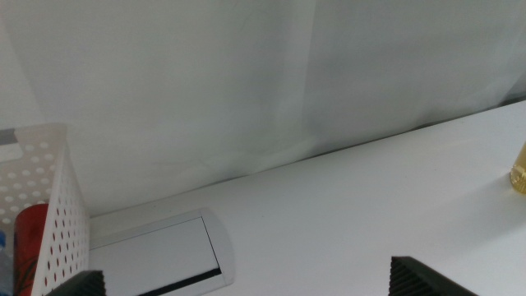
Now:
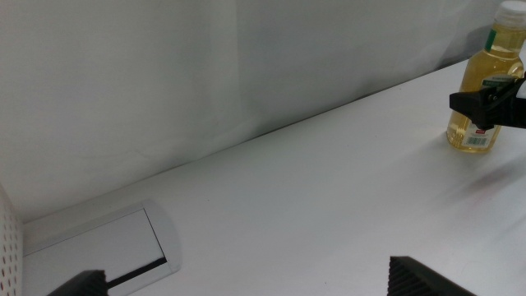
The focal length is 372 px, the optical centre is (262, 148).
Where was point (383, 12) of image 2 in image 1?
[455, 45]
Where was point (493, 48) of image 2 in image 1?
out of view
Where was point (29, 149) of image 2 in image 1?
[107, 151]
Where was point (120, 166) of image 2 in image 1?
[183, 173]
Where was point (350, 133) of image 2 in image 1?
[408, 164]
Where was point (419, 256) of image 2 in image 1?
out of view
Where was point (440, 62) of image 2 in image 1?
[504, 98]
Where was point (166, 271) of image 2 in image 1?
[220, 283]
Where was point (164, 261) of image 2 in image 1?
[219, 272]
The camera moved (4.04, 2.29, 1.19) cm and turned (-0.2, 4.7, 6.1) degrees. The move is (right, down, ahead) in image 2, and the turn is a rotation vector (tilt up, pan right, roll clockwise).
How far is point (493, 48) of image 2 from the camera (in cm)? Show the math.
Match in image 1: out of view, so can't triangulate
Depth by eye ≈ 44.5 cm
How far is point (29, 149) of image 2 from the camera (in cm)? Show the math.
Match in image 1: (107, 151)
Lens distortion: small
Without the rotation = (107, 151) rotated by (0.2, -4.7, -6.1) degrees = (71, 169)
Parallax in x = 71 − 29 = 42 px
Pixels from centre = 71 − 262 = -191 px
Depth = (focal length × move right − pixels from centre × move ahead) / parallax = (372 × 4.04 − (-191) × 1.19) / 42 = (1502.88 − (-227.29)) / 42 = 1730.17 / 42 = 41.2 cm
